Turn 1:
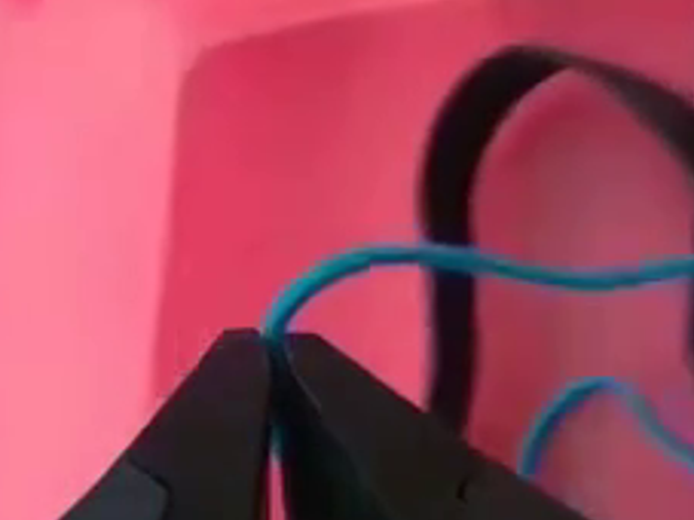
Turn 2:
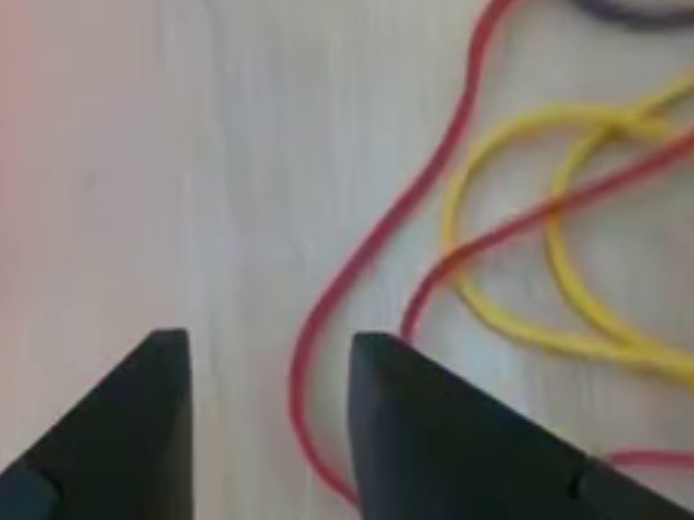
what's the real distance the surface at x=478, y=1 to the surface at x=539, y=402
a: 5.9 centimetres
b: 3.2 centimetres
a
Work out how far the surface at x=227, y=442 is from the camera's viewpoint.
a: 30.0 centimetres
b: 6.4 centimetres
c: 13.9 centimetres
c
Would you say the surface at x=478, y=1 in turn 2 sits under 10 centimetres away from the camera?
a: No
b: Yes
a
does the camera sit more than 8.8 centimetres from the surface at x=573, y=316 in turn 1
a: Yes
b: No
a
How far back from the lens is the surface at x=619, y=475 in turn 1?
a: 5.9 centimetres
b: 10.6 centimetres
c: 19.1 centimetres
c
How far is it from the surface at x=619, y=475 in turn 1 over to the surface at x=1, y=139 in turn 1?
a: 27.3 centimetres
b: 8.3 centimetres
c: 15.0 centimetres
c
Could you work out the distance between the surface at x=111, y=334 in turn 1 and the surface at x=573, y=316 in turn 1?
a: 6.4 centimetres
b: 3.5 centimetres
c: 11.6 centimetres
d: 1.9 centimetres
c
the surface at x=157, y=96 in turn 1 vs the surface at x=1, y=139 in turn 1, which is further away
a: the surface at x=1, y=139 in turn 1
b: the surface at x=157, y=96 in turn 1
b
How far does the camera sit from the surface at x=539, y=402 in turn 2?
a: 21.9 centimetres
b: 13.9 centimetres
b
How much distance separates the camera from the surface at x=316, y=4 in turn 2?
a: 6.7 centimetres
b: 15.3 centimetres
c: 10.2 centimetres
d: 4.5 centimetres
b
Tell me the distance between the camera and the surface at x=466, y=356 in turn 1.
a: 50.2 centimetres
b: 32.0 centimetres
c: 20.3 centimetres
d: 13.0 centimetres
c
